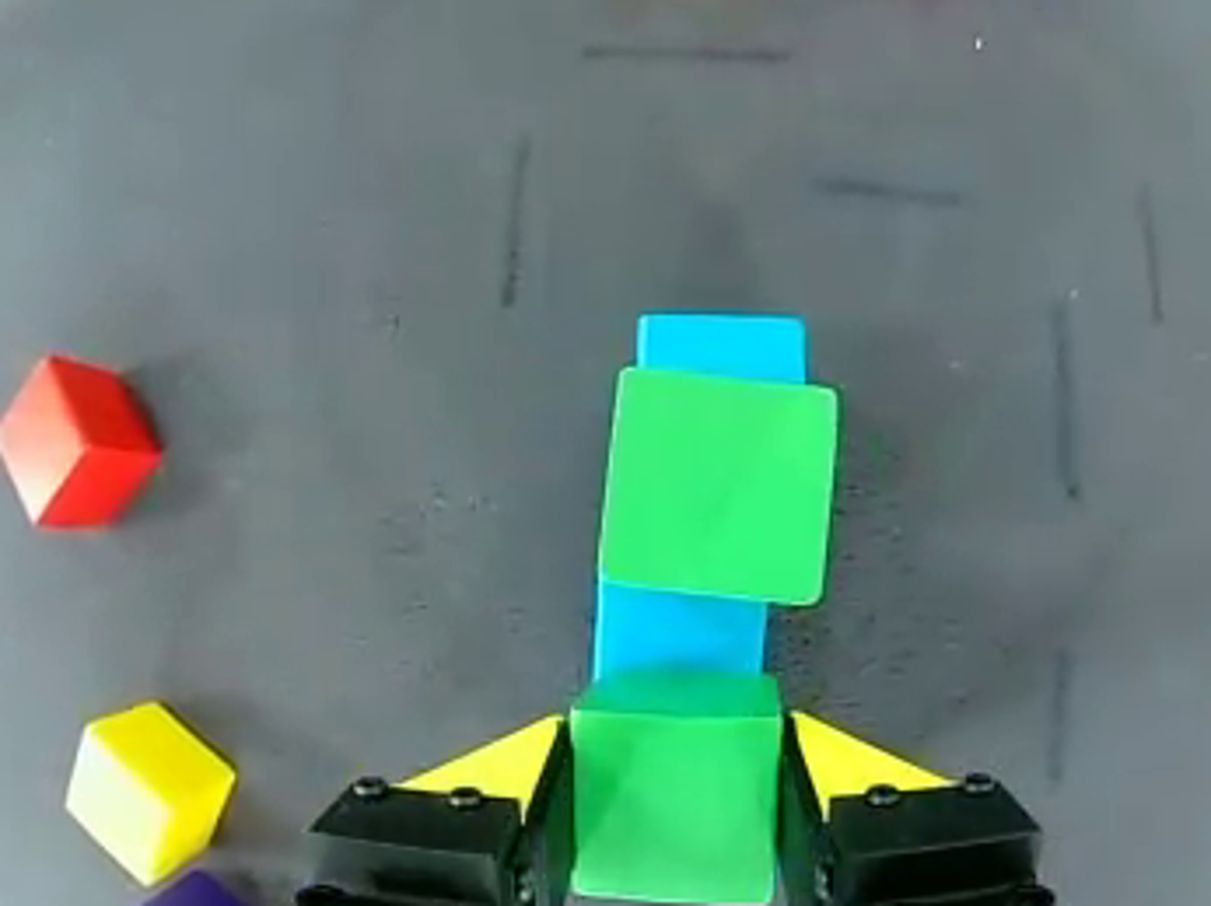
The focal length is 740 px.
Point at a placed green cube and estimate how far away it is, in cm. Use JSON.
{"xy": [722, 463], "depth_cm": 9.8}
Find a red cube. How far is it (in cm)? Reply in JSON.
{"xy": [75, 439], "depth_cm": 12.1}
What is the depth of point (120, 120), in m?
0.159
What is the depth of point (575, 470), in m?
0.154
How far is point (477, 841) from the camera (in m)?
0.065
